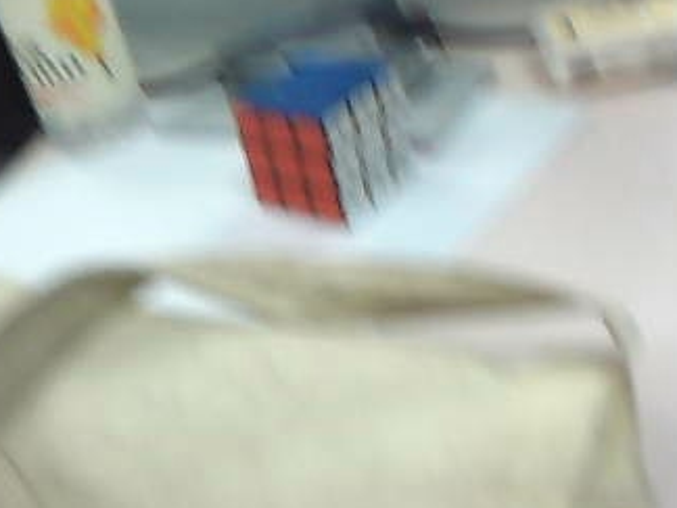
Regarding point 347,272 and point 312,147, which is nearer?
point 347,272

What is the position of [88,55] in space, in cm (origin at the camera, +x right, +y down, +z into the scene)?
(-14.3, -11.3, 53.2)

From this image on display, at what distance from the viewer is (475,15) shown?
22.98 inches

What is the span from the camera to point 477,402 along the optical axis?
29.0cm

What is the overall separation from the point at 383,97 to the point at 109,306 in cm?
16.5

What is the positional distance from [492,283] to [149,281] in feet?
0.435

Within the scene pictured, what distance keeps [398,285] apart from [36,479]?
13.3 centimetres

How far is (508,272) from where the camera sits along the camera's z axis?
390 mm

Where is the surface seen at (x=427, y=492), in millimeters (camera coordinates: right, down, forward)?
(25, 66, 271)

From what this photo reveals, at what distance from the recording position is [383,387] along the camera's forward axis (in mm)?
302

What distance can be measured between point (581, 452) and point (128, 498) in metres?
0.133

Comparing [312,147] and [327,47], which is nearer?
[312,147]

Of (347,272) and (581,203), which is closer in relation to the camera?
(347,272)

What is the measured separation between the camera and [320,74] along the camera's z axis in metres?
0.448

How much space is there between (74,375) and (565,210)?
0.220 metres

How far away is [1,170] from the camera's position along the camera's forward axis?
0.567 metres

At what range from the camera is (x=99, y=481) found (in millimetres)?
295

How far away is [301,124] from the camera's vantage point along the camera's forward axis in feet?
1.375

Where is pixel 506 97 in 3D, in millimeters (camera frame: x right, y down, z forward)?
(92, -86, 521)

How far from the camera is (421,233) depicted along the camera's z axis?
0.427 m

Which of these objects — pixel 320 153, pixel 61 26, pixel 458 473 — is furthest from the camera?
pixel 61 26

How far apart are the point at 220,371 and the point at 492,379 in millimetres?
89

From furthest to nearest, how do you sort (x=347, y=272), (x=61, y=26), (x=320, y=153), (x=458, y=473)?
1. (x=61, y=26)
2. (x=320, y=153)
3. (x=347, y=272)
4. (x=458, y=473)
